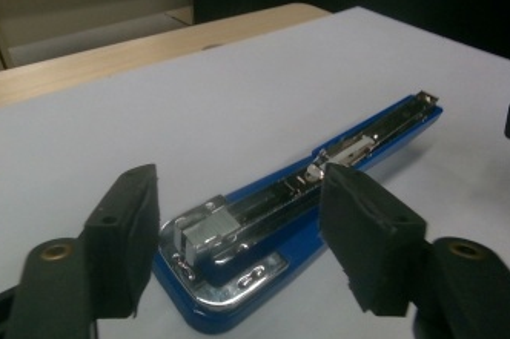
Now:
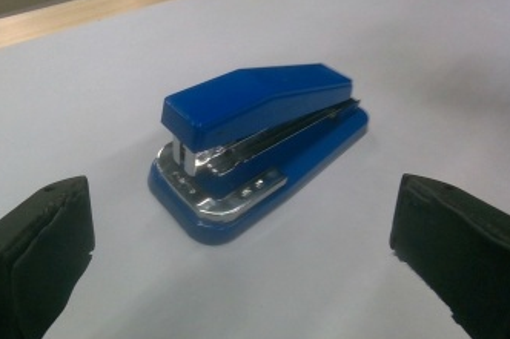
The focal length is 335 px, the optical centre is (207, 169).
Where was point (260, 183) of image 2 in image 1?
[261, 270]
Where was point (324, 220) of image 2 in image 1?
[326, 308]
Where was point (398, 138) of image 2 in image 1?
hidden
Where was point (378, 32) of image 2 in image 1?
[382, 98]
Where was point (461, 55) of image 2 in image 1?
[464, 126]
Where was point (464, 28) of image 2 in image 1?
[466, 96]
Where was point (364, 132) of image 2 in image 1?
hidden
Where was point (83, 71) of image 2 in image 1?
[91, 131]
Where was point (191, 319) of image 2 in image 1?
out of view
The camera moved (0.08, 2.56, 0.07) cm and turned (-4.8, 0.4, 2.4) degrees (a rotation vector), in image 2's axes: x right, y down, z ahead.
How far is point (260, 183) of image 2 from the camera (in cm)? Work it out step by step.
Same point in image 1: (261, 270)
Lens distortion: small
Corrected for the turn = (261, 270) rotated by (4.8, -0.4, -2.4) degrees = (261, 238)
Shift in y = 238 − 183 = 55 px
Pixels from centre = 238 − 169 = 69 px
Depth = (focal length × move down − pixels from centre × move ahead) / shift = (335 × 2.56 − 69 × 0.07) / 55 = (857.6 − 4.83) / 55 = 852.77 / 55 = 15.5 cm
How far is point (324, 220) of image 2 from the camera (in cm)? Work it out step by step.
Same point in image 1: (326, 308)
Lens distortion: small
Corrected for the turn = (326, 308) rotated by (4.8, -0.4, -2.4) degrees = (325, 271)
Shift in y = 271 − 220 = 51 px
Pixels from centre = 271 − 169 = 102 px
Depth = (focal length × move down − pixels from centre × move ahead) / shift = (335 × 2.56 − 102 × 0.07) / 51 = (857.6 − 7.14) / 51 = 850.46 / 51 = 16.7 cm
